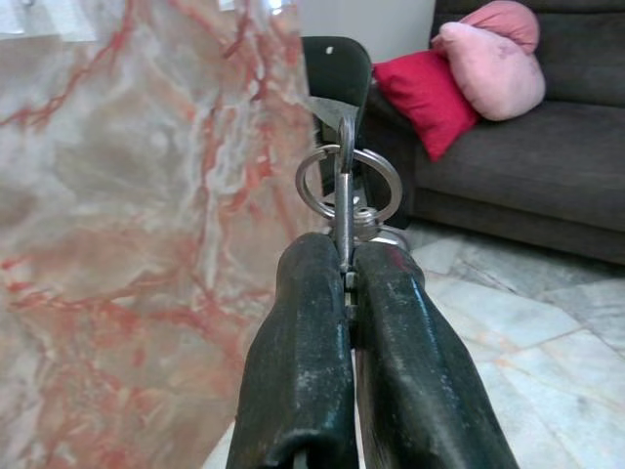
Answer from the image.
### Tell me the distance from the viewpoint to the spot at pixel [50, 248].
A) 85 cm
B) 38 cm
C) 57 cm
B

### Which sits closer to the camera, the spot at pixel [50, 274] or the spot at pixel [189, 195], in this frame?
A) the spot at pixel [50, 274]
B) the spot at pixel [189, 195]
A

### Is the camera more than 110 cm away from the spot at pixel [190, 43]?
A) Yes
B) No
B

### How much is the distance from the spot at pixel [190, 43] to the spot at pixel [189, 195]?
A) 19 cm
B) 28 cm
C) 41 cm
A

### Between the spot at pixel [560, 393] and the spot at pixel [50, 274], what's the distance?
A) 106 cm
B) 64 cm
A

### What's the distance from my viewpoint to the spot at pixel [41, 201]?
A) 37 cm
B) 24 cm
A

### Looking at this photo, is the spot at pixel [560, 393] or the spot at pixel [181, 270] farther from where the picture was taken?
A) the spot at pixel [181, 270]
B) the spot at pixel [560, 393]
B

